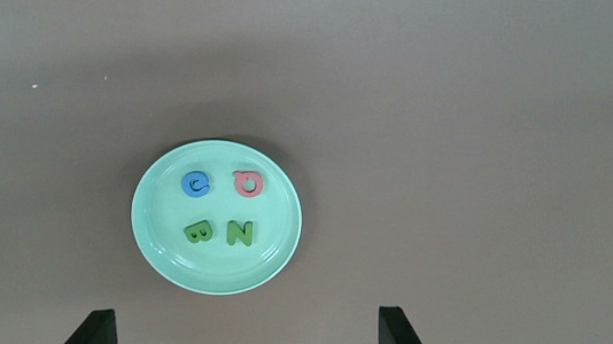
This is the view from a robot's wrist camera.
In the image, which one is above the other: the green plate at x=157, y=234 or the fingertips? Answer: the green plate at x=157, y=234
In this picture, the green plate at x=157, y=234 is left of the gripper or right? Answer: left
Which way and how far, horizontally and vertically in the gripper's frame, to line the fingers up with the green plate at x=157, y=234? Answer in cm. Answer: 13.1cm to the left / 8.1cm down
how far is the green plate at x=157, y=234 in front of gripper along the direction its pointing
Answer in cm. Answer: about 37.0cm
